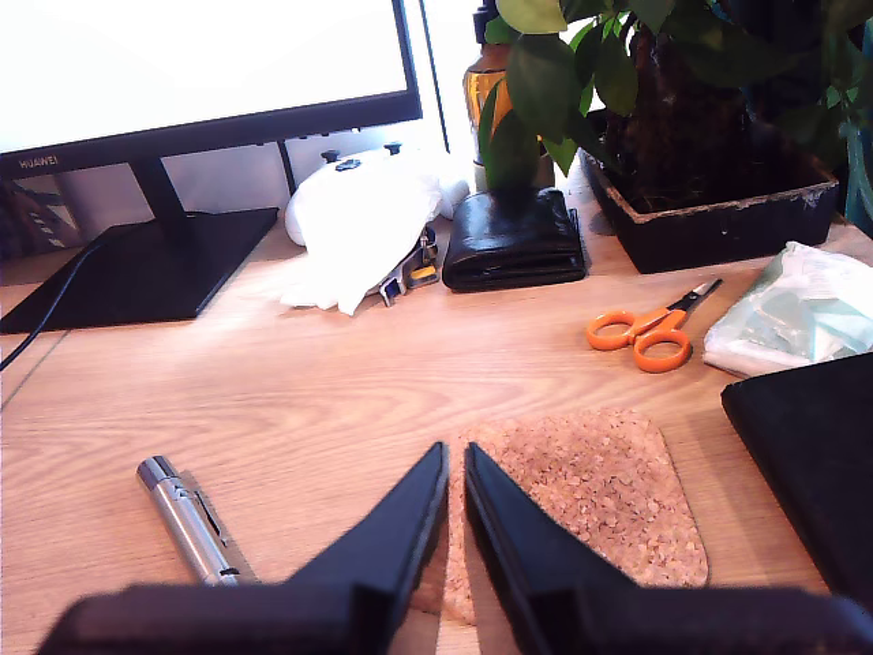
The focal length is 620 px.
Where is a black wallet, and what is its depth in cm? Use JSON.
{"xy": [516, 239], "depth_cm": 42.9}
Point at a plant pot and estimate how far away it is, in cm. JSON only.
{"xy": [714, 210], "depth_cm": 38.9}
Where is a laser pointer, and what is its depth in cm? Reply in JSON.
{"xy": [191, 521], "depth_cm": 27.3}
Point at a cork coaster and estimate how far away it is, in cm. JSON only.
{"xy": [587, 498], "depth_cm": 26.6}
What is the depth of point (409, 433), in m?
0.316
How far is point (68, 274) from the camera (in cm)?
55.2
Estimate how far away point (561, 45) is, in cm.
39.6
